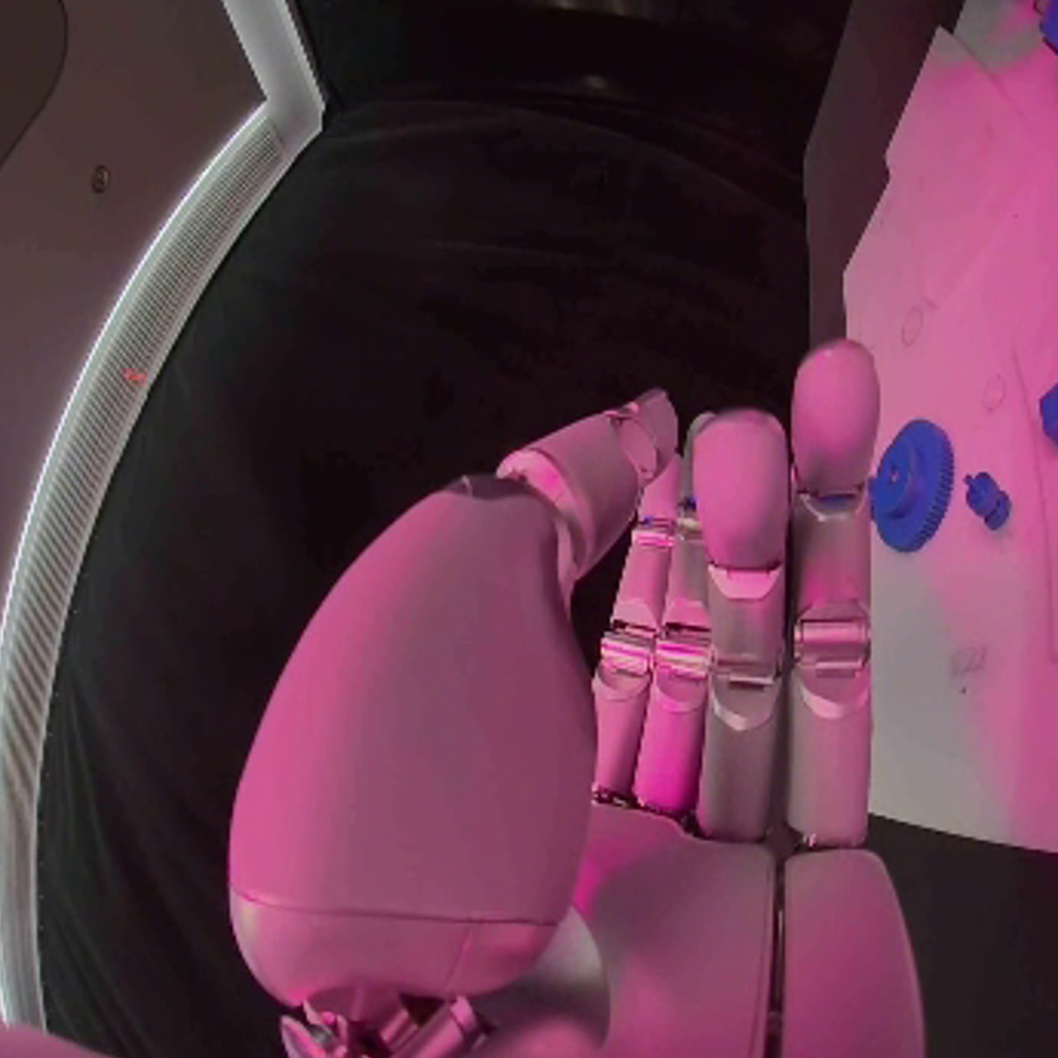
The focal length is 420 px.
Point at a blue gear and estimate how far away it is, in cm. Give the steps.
Location: (912, 489)
Opposite edges: (912, 421), (912, 550)
Apparent span = 550 - 421 = 129 px
Real span ~ 5.3 cm
Depth = focal length * real span / apparent span = 420 * 5.3 / 129 = 17.3 cm
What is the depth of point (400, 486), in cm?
70.2
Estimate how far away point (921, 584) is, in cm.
16.3
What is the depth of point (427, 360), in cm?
75.7
